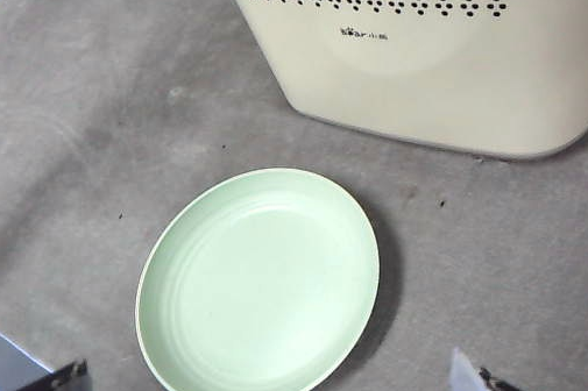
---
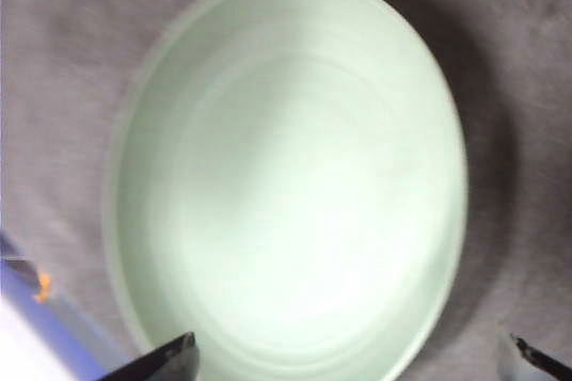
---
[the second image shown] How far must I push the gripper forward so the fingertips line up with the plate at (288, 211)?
About 10.3 centimetres.
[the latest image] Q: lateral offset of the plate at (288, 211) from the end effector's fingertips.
Around 2.9 centimetres to the left.
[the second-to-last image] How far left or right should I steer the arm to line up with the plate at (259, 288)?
It's 1.3 centimetres to the left.
